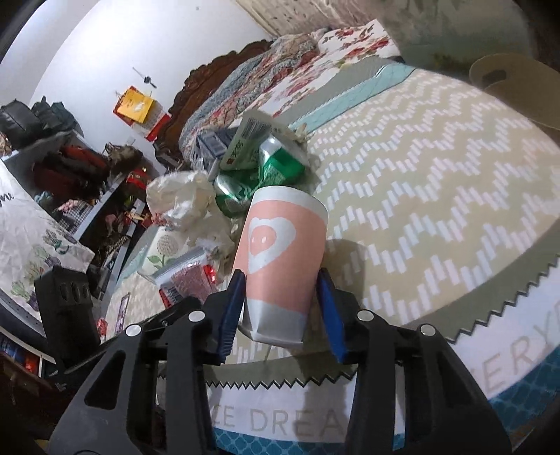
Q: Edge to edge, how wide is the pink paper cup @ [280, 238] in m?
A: Just about 0.046 m.
